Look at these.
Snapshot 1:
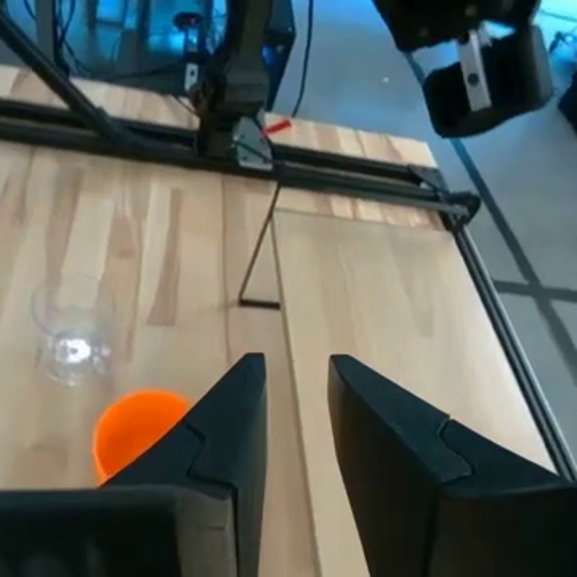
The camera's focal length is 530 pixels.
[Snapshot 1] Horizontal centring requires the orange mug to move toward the right.
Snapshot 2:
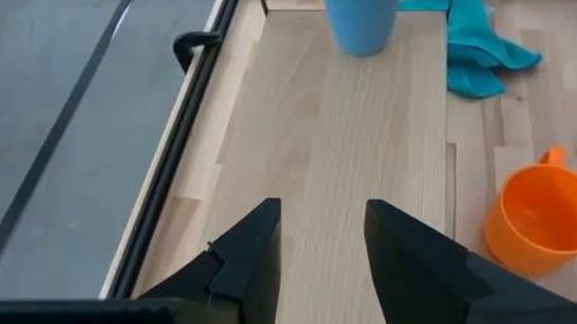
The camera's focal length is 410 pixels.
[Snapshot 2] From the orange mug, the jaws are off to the left as seen in the photo.
